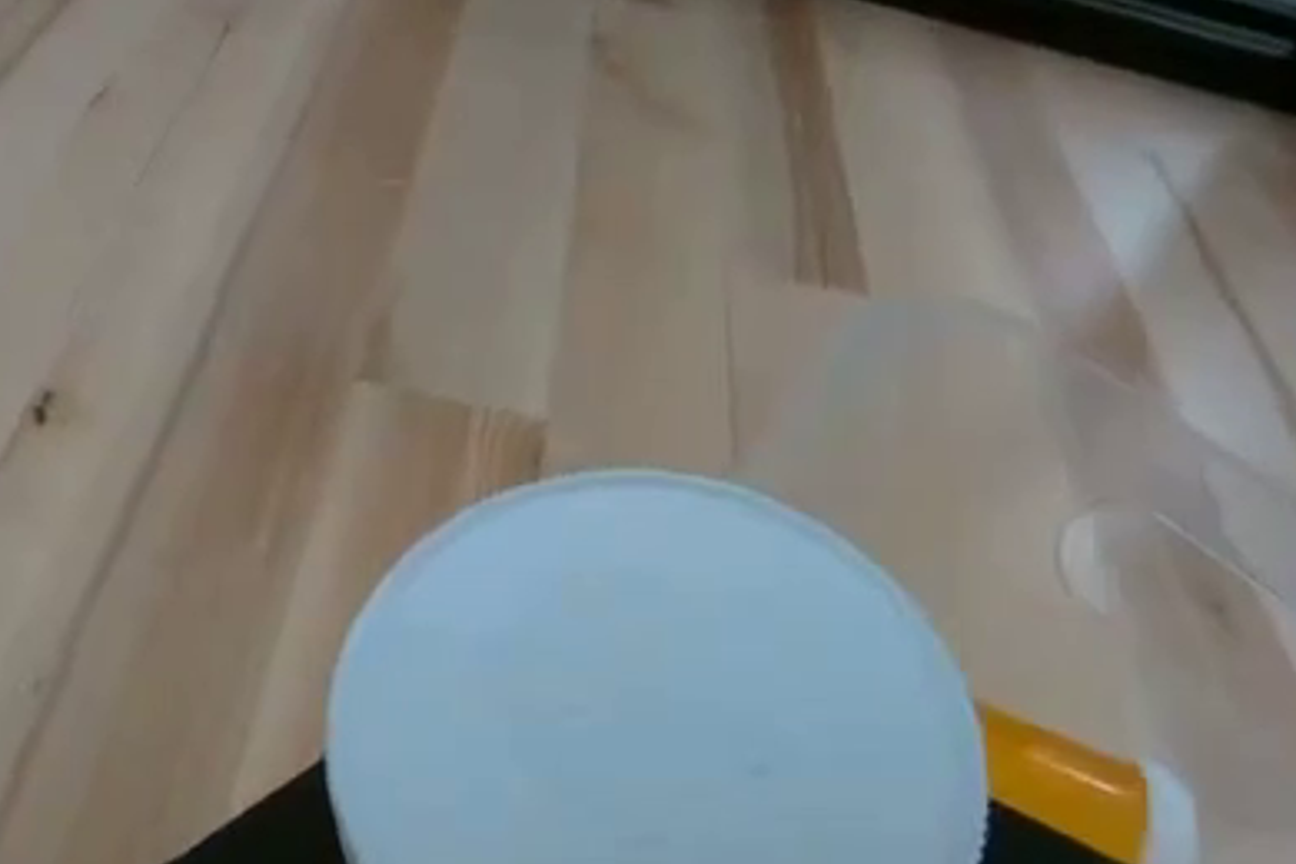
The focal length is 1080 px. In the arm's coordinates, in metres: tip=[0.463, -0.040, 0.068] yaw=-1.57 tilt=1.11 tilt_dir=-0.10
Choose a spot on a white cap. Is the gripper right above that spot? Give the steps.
White cap: at (659, 762)
Where the gripper would land: (616, 777)
Error right in the image: about -0.007 m (measured in the arm's xy plane; from this camera angle, the point appears right of the landing spot)
Error up in the image: about -0.020 m
Image right, in the arm's axes = (cos(yaw), sin(yaw)) = (cos(-1.57), sin(-1.57)) = (0.001, -1.000)
Image up, in the arm's axes = (-sin(yaw), cos(yaw)) = (1.000, 0.001)
Move = error right * image right + error up * image up = -0.007 * (0.001, -1.000) + (-0.020) * (1.000, 0.001) = (-0.020, 0.007) m
Goal = tip + move = (0.463, -0.040) + (-0.020, 0.007) = (0.443, -0.033) m
Distance to move = sqrt((-0.020)^2 + 0.007^2) = 0.021 m
Lined up (within 0.02 m)? 0.021 >= 0.02, so no
